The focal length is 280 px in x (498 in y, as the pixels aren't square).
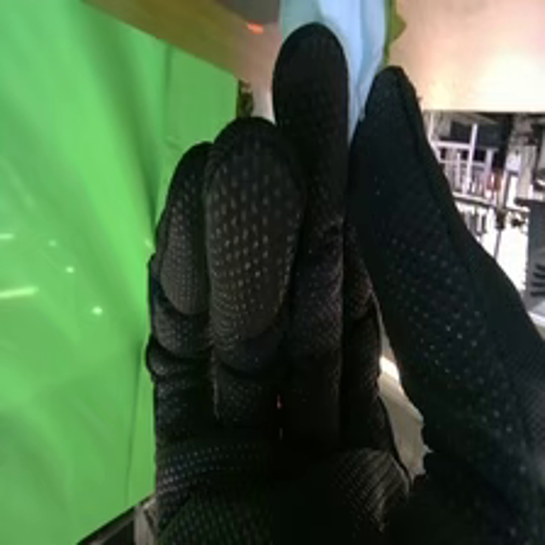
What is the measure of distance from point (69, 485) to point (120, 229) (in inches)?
23.24

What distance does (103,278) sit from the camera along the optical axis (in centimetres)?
102.9

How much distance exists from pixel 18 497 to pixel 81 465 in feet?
0.586

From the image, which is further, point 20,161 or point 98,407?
point 98,407

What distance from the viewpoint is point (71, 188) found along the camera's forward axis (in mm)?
917

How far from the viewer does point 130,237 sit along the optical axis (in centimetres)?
107.5

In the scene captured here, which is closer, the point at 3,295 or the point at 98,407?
the point at 3,295

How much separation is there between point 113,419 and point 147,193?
0.549 m

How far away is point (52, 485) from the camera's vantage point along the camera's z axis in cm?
101.0

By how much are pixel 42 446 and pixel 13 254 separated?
15.87 inches

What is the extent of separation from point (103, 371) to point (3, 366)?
0.939ft

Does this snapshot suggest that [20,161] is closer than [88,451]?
Yes

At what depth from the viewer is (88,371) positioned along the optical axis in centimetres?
104.1

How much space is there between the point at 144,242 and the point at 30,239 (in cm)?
35.2

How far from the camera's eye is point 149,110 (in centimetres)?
105.4

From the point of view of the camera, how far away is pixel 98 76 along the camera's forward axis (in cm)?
92.1

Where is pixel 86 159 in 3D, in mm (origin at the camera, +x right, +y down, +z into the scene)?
(-647, -215, 933)

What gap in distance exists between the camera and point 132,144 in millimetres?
1030

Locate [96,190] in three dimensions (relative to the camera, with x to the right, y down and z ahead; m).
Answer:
(-0.635, -0.160, 0.968)

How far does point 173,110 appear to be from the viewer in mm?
1120

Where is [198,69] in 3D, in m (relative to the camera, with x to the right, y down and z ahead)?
(-0.327, -0.482, 1.164)
